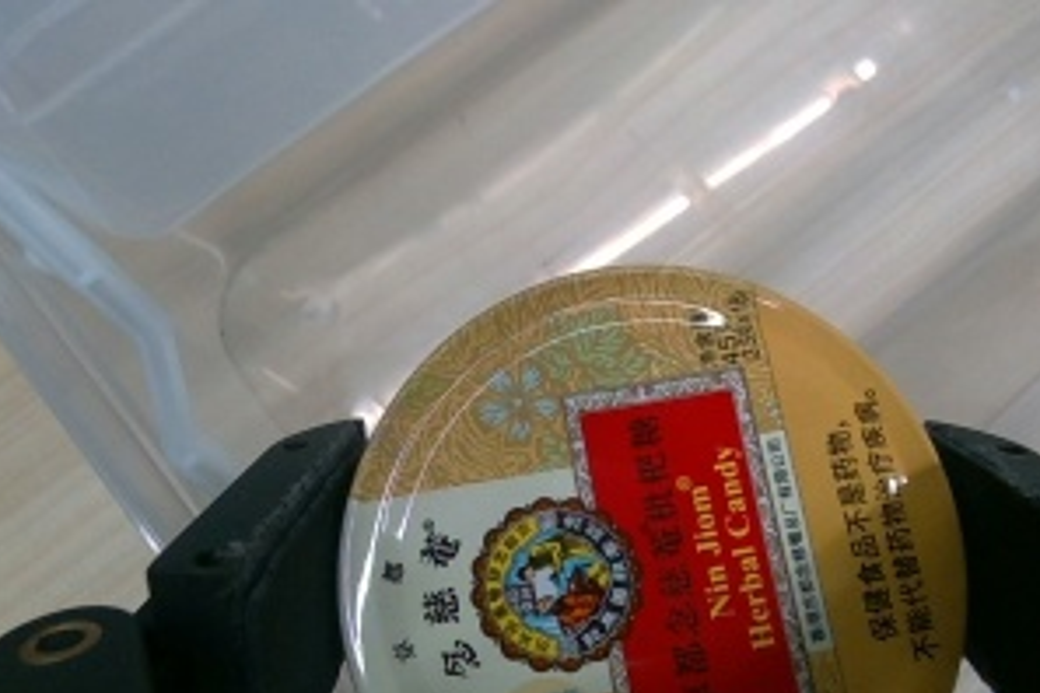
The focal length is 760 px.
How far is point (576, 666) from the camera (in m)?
0.077
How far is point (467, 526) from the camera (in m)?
0.079
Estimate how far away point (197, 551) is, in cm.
6.9
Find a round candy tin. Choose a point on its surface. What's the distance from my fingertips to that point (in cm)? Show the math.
Where the fingertips would meet: pixel (643, 463), depth: about 11.2 cm
Round candy tin: pixel (653, 614), depth: about 7.8 cm
Ahead = object depth - fingertip depth = 7.8 - 11.2 = -3.4 cm
Right of the fingertips: about -0.2 cm
Down from the fingertips: about 1.3 cm
Distance = sqrt(ahead^2 + right^2 + down^2) = sqrt((-3.4)^2 + (-0.2)^2 + 1.3^2) = 3.6 cm
